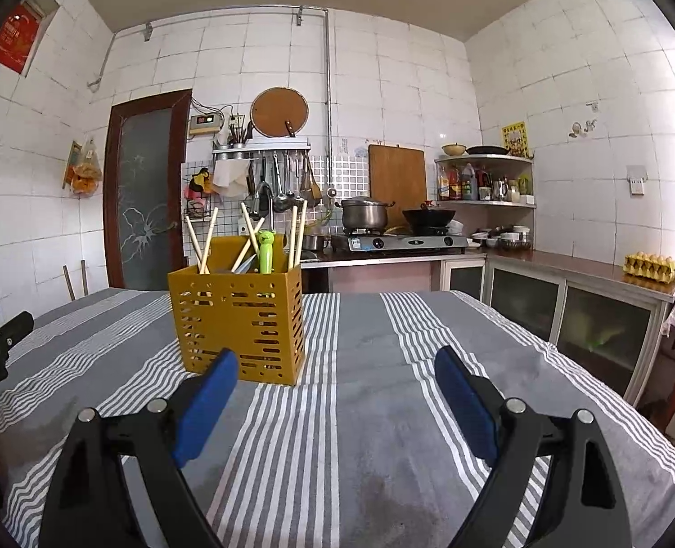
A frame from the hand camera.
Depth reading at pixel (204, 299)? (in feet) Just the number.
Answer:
0.9
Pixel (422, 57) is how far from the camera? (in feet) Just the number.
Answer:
5.5
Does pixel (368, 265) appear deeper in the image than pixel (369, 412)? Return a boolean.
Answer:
True
